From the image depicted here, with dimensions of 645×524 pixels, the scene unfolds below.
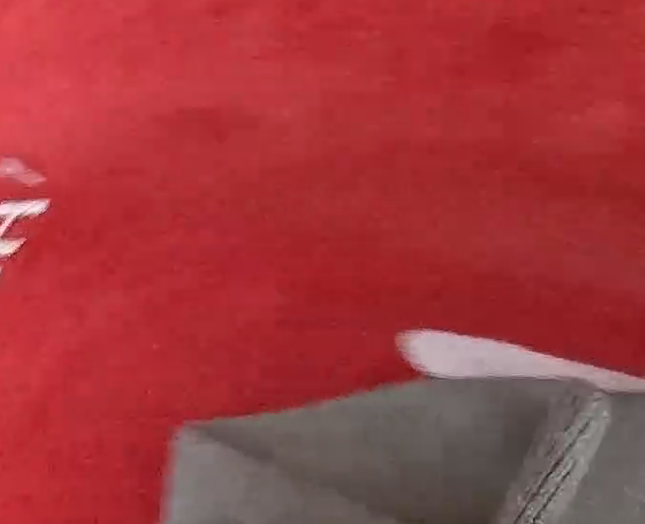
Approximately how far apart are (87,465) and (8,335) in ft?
0.182

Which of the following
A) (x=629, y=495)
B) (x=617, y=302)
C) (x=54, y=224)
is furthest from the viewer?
(x=54, y=224)

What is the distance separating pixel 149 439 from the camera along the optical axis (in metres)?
0.138

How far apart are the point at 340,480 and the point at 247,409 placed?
3.6cm

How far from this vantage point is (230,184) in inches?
6.68

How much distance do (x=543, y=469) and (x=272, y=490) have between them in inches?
2.20

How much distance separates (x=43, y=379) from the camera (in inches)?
6.00

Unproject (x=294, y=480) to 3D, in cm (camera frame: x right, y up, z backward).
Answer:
(-0.6, -4.4, -11.4)

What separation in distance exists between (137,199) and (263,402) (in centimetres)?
8.1

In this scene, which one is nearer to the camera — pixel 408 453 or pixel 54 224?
pixel 408 453

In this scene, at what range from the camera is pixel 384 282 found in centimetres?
15.5

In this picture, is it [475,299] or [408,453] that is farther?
[475,299]

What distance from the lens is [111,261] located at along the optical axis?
17.1 cm

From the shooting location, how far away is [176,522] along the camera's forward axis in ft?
0.376

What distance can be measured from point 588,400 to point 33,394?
0.473 ft

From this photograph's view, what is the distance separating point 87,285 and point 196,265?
3.5cm

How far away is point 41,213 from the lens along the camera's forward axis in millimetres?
189

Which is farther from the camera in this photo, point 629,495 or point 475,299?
point 475,299

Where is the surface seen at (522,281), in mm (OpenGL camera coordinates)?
(52, -4, -148)

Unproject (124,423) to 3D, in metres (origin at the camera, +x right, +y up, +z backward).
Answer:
(-0.052, -0.039, -0.141)

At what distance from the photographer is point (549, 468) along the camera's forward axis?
0.104 meters

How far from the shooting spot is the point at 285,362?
14.6cm

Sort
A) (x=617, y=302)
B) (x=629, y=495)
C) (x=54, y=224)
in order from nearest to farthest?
(x=629, y=495) < (x=617, y=302) < (x=54, y=224)
